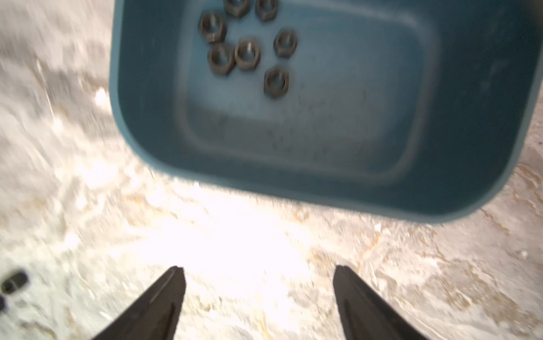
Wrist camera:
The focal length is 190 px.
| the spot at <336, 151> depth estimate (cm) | 17.8 |
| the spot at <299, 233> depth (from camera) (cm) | 18.7 |
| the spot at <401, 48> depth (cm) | 17.0 |
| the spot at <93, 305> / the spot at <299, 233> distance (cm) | 22.3 |
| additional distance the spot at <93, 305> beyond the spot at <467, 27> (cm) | 5.4 |
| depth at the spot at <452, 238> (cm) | 18.6 |
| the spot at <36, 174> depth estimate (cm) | 18.6 |
